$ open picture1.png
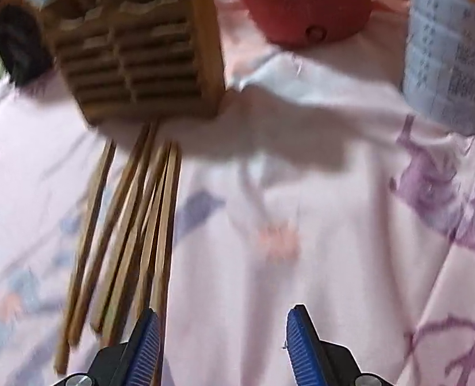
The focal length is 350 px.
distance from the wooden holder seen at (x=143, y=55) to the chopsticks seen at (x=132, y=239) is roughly fifteen centimetres
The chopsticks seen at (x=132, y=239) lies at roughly twenty-three centimetres from the camera.
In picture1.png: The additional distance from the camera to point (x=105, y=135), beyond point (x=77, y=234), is eight centimetres.
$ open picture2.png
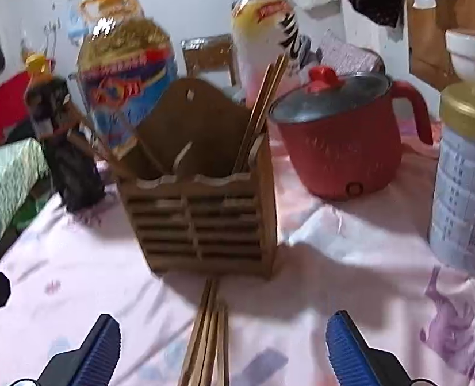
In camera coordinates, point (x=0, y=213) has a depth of one hundred forty-seven centimetres.
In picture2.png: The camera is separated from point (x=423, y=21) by ninety centimetres.
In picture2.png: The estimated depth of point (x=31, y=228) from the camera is fifty-one centimetres.
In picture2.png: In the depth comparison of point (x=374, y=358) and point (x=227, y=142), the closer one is point (x=374, y=358).
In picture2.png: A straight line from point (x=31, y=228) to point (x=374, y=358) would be fifty-seven centimetres long.
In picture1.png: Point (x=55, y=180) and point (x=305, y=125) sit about twenty-three centimetres from each other.
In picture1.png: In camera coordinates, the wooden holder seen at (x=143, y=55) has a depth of twenty-seven centimetres.
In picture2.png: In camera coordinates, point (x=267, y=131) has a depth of thirty-three centimetres.
